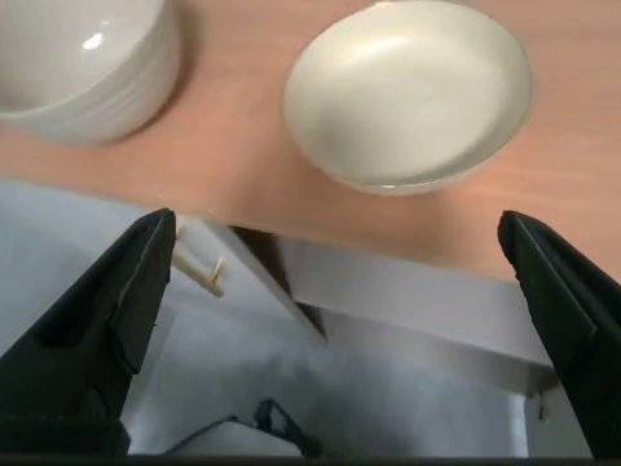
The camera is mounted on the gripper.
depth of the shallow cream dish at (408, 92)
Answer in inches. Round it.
Roughly 12 in
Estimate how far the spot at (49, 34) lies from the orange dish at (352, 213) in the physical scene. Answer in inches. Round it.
Not in the image
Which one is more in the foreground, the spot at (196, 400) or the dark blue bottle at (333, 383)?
Not in this picture
